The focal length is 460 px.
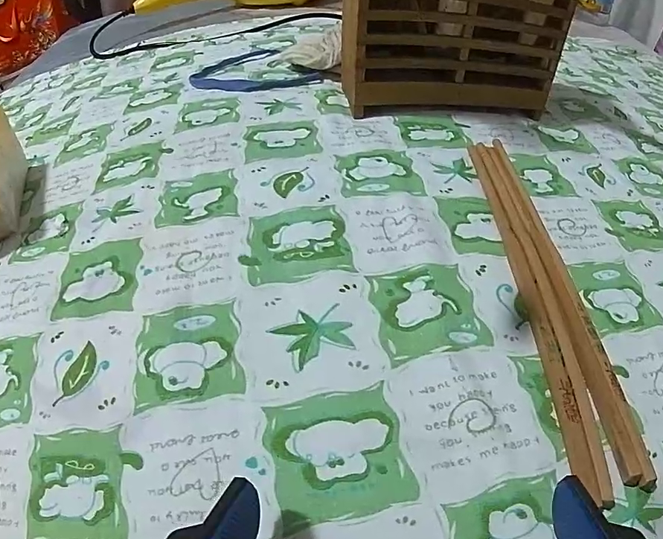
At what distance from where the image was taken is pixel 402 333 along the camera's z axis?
0.169 metres

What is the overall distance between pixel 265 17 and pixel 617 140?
17.19 inches

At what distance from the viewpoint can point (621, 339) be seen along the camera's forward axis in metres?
0.165

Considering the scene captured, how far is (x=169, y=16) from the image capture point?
56.7 cm

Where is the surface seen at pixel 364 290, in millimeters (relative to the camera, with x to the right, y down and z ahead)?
(13, 9, 184)

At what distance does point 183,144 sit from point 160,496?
21.2 centimetres

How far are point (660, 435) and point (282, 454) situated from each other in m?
0.141

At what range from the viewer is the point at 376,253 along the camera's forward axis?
0.653 feet

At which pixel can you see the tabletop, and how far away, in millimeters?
(34, 319), 180 millimeters

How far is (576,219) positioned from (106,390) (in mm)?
237

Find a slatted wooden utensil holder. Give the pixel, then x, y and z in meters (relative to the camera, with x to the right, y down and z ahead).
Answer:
(458, 44), at (0.073, -0.148, 0.262)

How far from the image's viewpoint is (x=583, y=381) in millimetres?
146

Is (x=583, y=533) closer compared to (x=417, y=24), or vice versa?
(x=583, y=533)

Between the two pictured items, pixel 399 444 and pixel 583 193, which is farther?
pixel 583 193

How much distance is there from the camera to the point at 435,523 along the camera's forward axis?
4.66 inches

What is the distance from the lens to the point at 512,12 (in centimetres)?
24.9

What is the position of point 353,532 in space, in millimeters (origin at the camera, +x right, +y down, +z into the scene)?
(4, 76, 118)

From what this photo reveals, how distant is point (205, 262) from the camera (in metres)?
0.198
